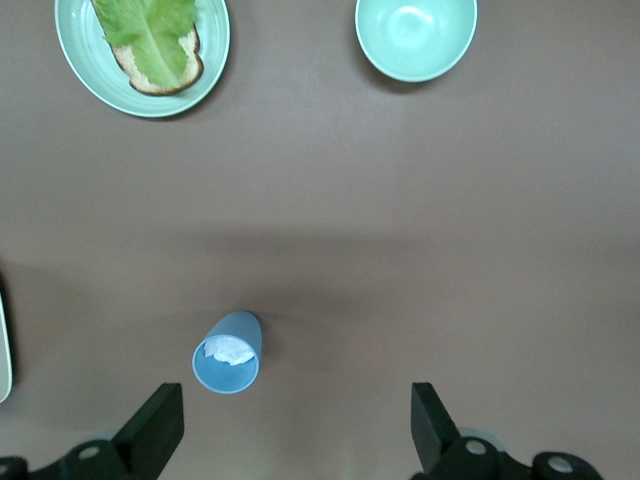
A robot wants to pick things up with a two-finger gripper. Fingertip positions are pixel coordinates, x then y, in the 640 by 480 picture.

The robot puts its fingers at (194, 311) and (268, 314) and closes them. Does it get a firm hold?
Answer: No

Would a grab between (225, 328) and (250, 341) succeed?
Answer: No

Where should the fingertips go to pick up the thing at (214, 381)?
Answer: [[206, 324], [268, 347]]

